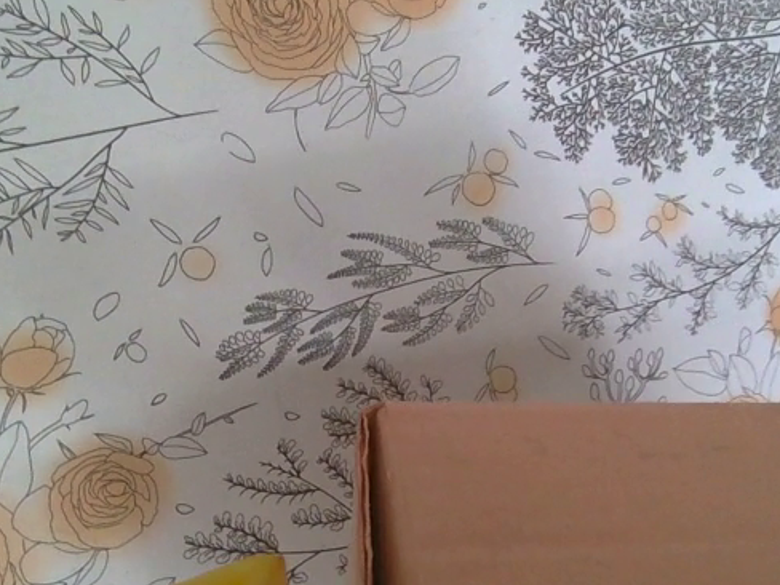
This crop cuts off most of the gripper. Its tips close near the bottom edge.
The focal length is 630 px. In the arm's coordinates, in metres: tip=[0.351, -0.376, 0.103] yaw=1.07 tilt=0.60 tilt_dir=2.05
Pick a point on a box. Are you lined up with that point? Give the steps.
Box: pixel (517, 523)
Where the gripper would land, going straight down: (256, 493)
Offset right in the picture: about 0.012 m
Offset up in the picture: about 0.012 m (measured parallel to the ground, though from here the point appears below the landing spot)
Picture right, in the arm's axes = (cos(yaw), sin(yaw)) = (cos(1.07), sin(1.07)) = (0.480, 0.877)
Picture up, in the arm's axes = (-sin(yaw), cos(yaw)) = (-0.877, 0.480)
Move = offset right * picture right + offset up * picture up = 0.012 * (0.480, 0.877) + 0.012 * (-0.877, 0.480) = (-0.005, 0.016) m
New position = tip + move = (0.351, -0.376) + (-0.005, 0.016) = (0.346, -0.360) m
Length of the move = sqrt((-0.005)^2 + 0.016^2) = 0.017 m
Lined up (within 0.02 m)? 0.017 < 0.02, so yes
